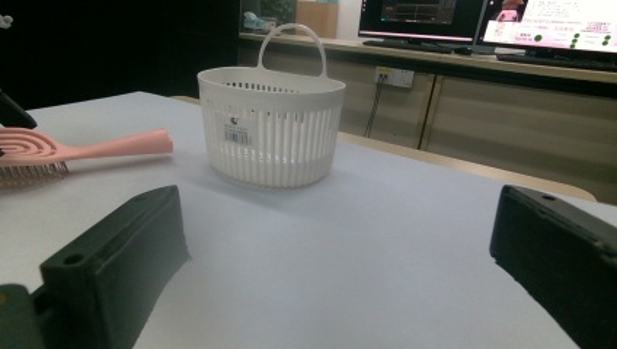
[request] Hey, how wide's the basket?
[reply] 5.8 in
[request] Camera distance of the brush?
[reply] 12.7 in
